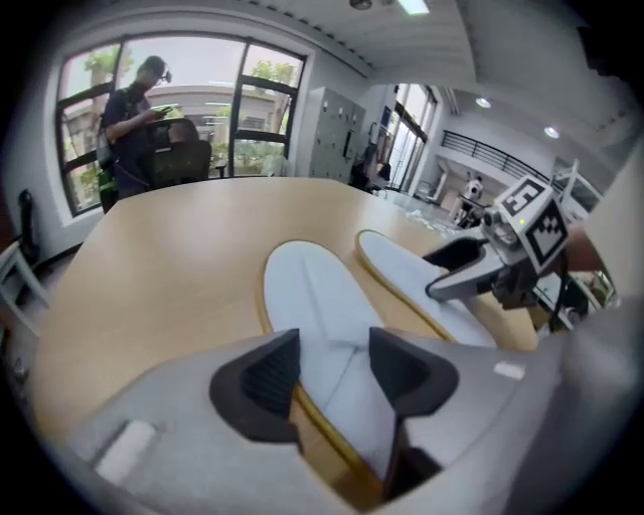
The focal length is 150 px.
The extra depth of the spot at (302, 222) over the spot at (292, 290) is 15cm.
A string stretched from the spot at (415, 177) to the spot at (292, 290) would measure 727cm.
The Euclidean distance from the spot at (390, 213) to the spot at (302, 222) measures 33cm.
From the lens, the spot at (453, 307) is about 16cm away.
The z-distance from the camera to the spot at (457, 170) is 499cm.
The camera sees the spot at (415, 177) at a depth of 546cm.
